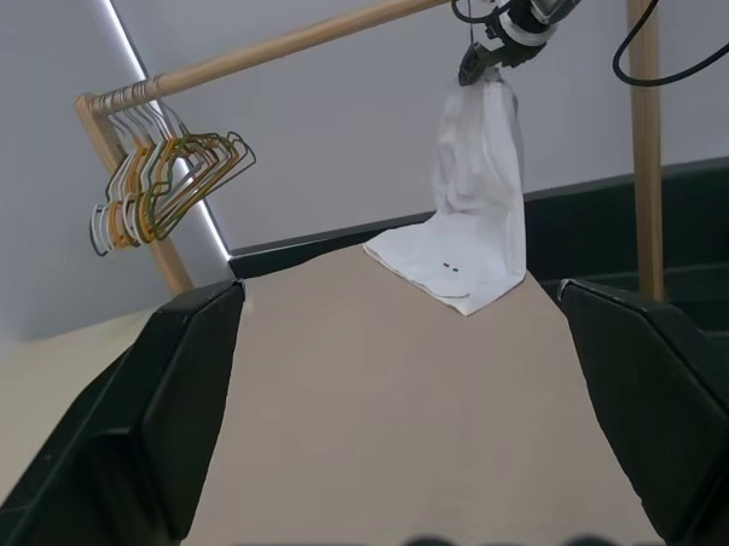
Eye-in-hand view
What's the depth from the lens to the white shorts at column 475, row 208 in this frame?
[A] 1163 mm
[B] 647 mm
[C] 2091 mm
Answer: [B]
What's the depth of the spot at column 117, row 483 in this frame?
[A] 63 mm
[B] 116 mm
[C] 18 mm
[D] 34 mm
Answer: [A]
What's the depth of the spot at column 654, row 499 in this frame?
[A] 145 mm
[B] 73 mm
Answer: [B]
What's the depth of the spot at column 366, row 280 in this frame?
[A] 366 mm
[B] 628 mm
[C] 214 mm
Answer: [B]
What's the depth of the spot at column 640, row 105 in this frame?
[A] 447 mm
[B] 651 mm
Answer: [B]
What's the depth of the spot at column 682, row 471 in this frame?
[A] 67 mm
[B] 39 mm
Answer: [A]
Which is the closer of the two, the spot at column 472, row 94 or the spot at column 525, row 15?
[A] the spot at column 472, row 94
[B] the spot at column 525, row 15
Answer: [B]
